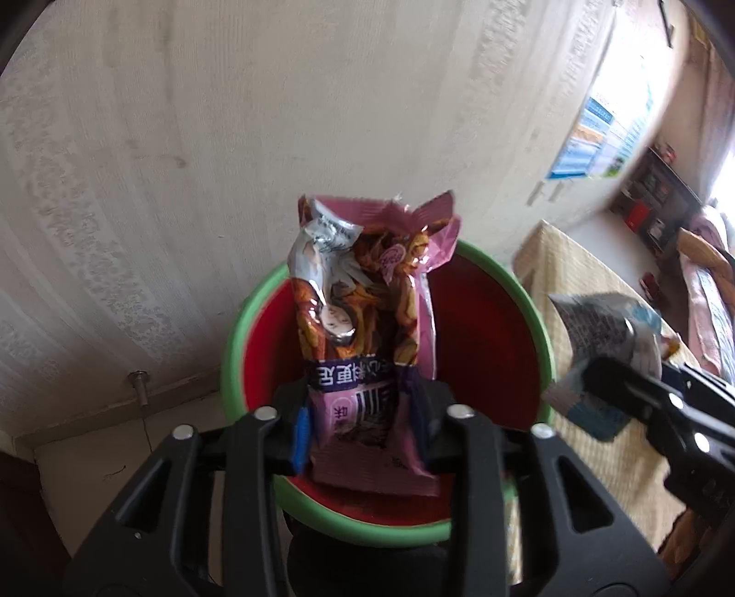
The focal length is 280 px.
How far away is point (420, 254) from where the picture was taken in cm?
10.2

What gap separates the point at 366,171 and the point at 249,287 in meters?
0.23

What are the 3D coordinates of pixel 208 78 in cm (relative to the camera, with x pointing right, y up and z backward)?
(-13.0, 17.4, -15.8)

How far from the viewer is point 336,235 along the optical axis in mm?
106

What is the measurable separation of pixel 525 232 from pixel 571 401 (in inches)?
36.37

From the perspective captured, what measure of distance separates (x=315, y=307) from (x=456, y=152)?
1.311 ft

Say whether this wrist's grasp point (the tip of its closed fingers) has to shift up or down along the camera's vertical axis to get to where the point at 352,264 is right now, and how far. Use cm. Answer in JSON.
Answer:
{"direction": "up", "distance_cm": 4.4}

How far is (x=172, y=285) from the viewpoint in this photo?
0.31 meters

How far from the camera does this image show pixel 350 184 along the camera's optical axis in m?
0.34

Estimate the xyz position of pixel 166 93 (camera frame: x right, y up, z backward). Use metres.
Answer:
(-0.164, 0.160, -0.145)

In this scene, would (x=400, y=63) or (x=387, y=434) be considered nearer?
(x=387, y=434)

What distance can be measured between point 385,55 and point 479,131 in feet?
0.72

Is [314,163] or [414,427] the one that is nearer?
[414,427]

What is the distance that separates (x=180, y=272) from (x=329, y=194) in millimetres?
215

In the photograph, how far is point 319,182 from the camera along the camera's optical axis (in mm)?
316

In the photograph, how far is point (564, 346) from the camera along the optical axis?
0.24 m

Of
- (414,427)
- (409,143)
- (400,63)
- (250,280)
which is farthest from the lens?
(250,280)

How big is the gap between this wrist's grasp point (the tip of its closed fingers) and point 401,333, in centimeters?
4.2

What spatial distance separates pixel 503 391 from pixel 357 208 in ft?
0.69

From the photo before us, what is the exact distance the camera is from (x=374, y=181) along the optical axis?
358 mm

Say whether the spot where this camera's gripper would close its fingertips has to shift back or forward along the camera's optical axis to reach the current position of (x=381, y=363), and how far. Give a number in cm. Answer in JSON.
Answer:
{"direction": "back", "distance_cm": 3.6}

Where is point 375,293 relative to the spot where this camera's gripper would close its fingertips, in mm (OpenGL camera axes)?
(4, 33, 28)

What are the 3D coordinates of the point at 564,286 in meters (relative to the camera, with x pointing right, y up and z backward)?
(0.249, 0.003, -0.290)

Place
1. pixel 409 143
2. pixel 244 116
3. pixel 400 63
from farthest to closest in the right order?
pixel 409 143
pixel 400 63
pixel 244 116

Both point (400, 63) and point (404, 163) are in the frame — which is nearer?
point (400, 63)

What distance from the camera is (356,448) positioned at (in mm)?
99

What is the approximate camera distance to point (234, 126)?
20.8 cm
